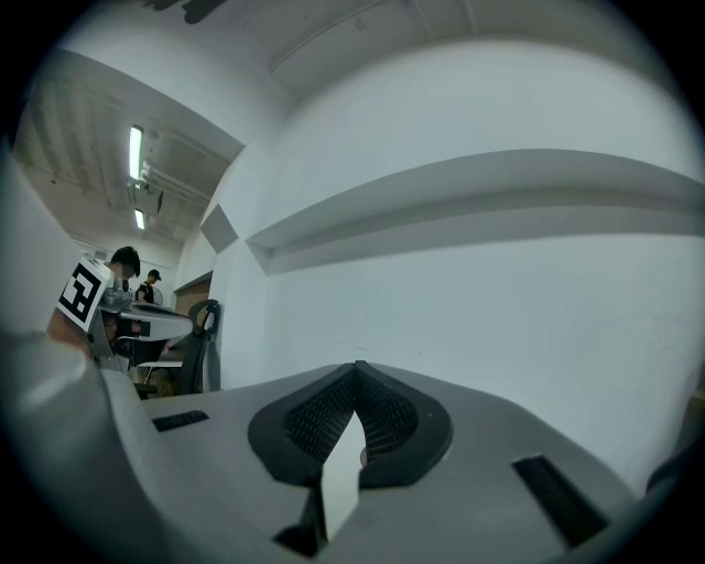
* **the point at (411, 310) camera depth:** 435 millimeters
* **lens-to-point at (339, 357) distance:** 508 millimeters
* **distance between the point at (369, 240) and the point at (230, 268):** 638 millimeters
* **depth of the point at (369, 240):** 548 millimeters
